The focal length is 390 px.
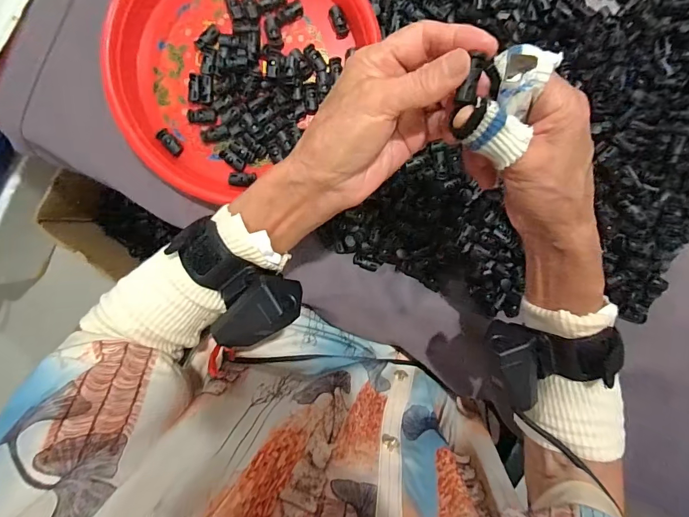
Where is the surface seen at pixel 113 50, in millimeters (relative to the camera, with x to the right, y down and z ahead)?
(-215, -194, 368)

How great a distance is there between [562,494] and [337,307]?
0.234 m

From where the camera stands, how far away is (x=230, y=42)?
38.1 cm

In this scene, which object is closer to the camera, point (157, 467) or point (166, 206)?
point (157, 467)

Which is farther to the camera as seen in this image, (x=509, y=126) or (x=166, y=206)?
(x=166, y=206)

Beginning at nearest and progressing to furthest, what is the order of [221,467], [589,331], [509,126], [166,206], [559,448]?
[509,126], [221,467], [589,331], [559,448], [166,206]

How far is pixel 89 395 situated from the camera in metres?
0.238

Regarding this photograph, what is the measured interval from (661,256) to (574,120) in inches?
11.59

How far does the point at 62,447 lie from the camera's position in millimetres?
204

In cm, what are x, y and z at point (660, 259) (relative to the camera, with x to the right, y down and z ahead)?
(33.5, 0.1, 40.8)

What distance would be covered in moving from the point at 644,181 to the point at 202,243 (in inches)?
16.31

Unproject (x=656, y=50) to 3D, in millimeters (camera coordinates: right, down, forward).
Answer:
(319, -212, 393)

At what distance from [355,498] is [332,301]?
0.186m

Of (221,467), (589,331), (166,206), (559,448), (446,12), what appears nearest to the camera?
(221,467)

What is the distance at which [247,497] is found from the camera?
0.203m

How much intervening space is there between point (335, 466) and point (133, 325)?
172 mm

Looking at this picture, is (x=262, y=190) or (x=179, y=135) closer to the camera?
(x=262, y=190)

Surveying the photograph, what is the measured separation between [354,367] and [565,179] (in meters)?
0.228

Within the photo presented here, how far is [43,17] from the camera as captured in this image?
0.383 m

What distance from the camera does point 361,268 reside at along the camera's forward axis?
0.414 m

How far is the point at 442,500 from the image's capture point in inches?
10.72

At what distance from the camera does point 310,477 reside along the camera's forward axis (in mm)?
250

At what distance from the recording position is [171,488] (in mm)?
214
